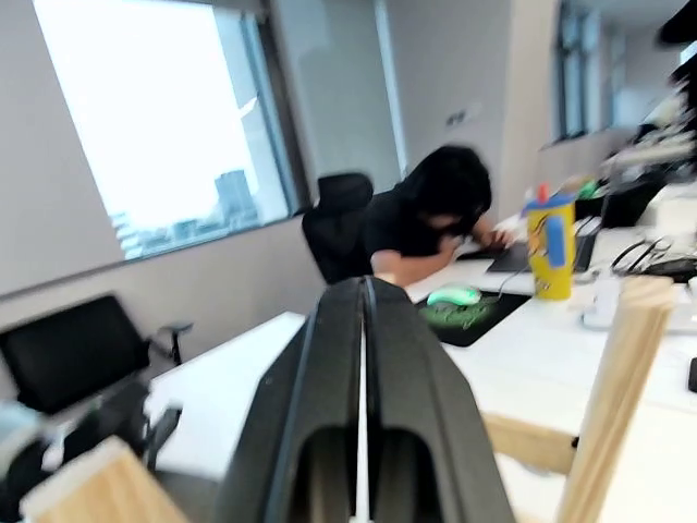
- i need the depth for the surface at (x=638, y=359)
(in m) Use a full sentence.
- The distance from the camera to the surface at (x=638, y=359) comes out to 0.122 m.
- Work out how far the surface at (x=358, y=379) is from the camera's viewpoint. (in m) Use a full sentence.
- The surface at (x=358, y=379) is at a depth of 0.064 m.
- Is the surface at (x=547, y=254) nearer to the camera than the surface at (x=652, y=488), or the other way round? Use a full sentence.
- Between the surface at (x=652, y=488) and the surface at (x=547, y=254), the one closer to the camera is the surface at (x=652, y=488).
